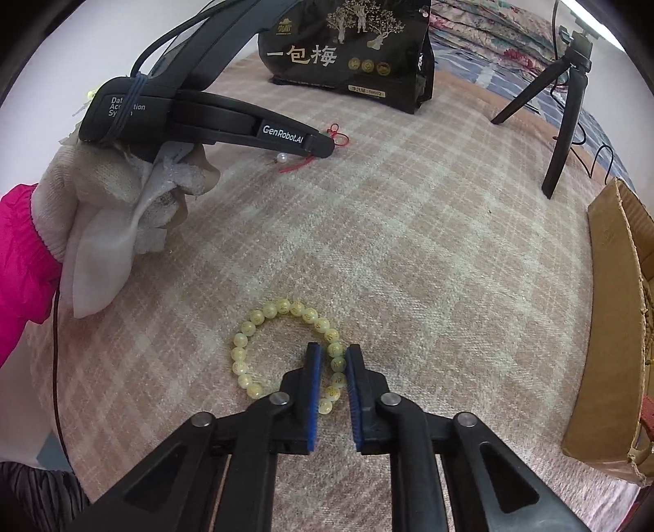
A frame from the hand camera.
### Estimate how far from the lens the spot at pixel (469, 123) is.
roughly 8.4 in

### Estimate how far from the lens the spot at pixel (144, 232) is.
roughly 4.6 in

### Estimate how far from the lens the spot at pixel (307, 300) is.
roughly 5.3 in

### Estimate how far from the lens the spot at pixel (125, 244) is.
roughly 4.2 in

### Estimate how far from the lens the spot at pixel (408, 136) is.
roughly 7.7 in

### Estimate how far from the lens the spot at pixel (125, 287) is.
roughly 5.9 in

